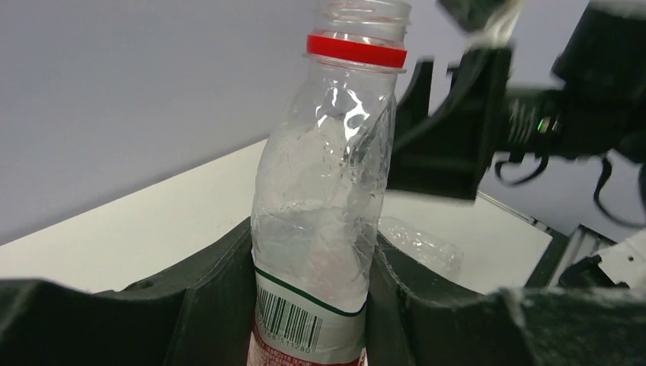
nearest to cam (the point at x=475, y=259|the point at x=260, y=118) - The point at x=475, y=259.
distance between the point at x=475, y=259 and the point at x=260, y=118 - 62.3 centimetres.
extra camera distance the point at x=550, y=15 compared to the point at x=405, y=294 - 56.6 centimetres.
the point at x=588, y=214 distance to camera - 72.4 centimetres.
